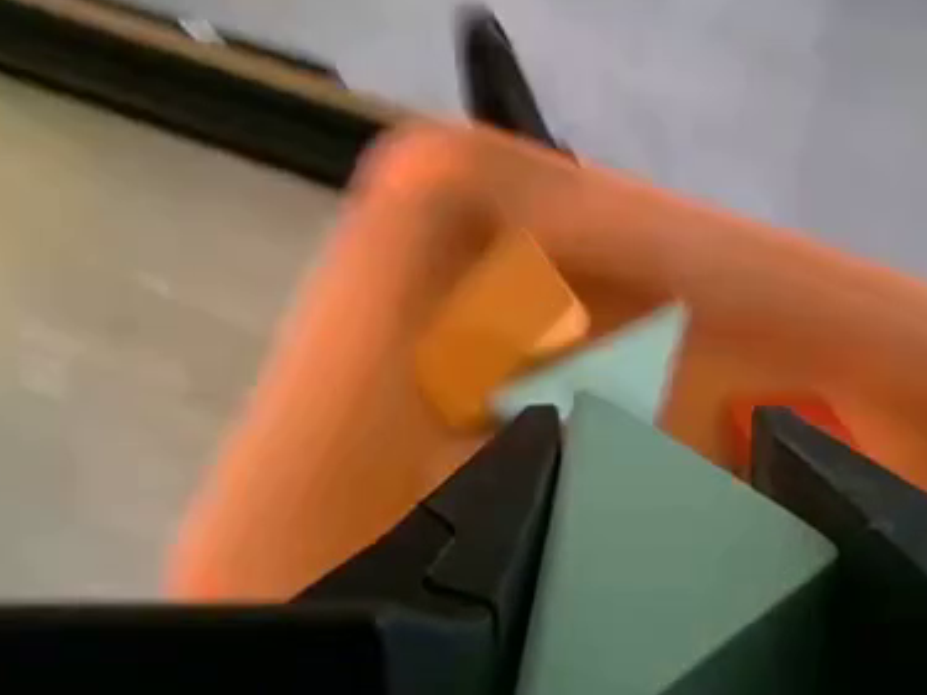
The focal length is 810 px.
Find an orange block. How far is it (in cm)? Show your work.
Position in the image: (510, 317)
Endpoints: (420, 387), (557, 273)
Apparent size = √((557 − 420)² + (387 − 273)²) = 178 px
Physical size ≈ 5.1 cm
Distance = focal length × physical size ÷ apparent size = 810 × 5.1 ÷ 178 = 23.2 cm
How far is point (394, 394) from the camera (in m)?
0.226
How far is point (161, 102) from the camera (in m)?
0.259
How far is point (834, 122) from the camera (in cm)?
131.3
